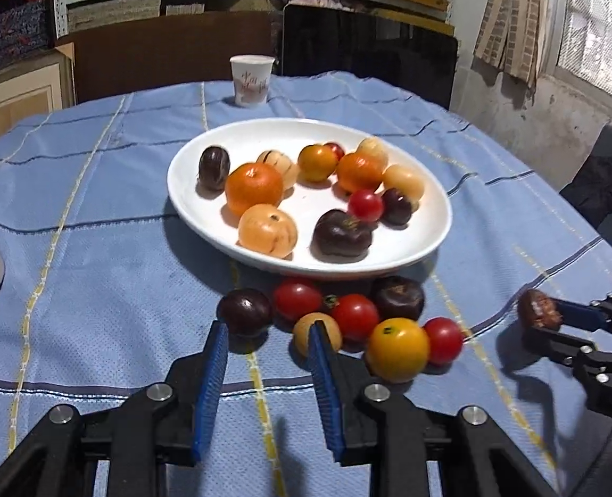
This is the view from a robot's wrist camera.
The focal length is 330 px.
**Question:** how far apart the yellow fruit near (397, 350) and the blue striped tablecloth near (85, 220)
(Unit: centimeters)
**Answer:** 28

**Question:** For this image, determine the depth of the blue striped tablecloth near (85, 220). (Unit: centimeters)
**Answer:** 25

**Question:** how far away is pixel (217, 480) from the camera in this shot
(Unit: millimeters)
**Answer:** 126

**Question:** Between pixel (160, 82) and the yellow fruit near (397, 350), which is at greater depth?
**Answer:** pixel (160, 82)

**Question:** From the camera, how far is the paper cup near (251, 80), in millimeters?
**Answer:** 475

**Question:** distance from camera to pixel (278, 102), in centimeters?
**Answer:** 54

